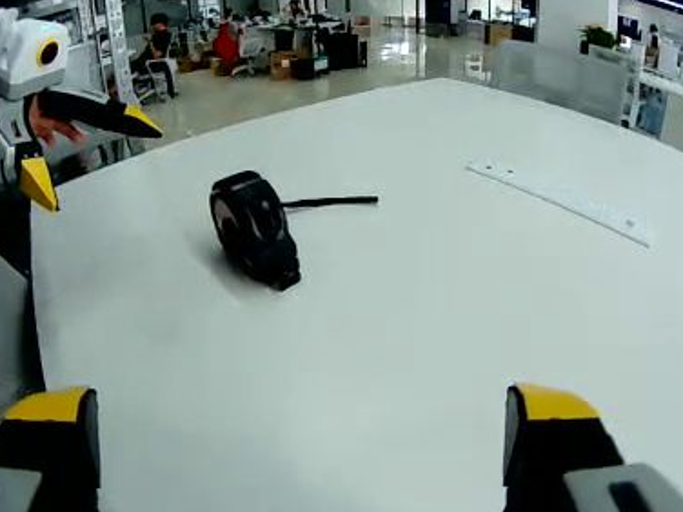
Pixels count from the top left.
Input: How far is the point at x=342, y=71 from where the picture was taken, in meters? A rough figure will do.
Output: Measured from the camera, the point at x=342, y=71 is 4.7 m away.
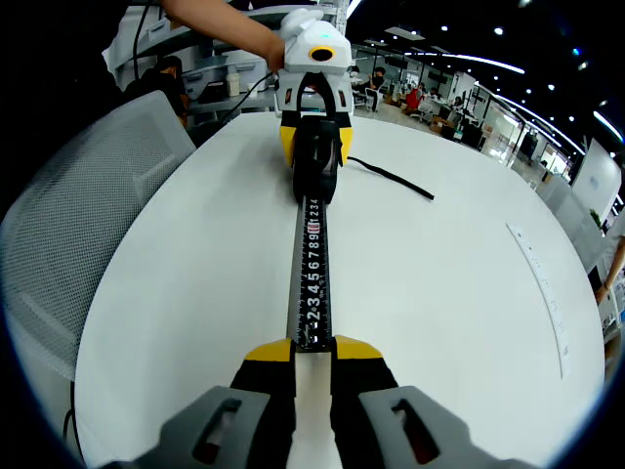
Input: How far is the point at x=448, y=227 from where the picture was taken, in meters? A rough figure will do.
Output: Measured from the camera, the point at x=448, y=227 is 0.2 m away.
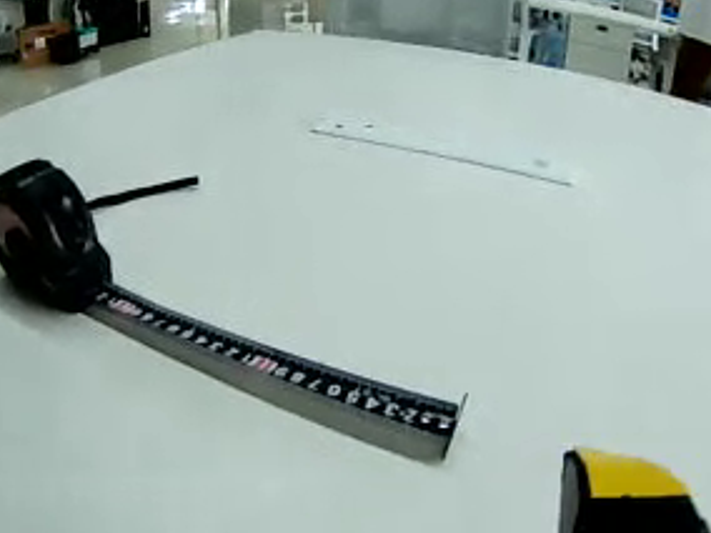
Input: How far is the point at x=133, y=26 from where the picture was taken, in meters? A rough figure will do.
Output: Measured from the camera, the point at x=133, y=26 is 4.5 m away.
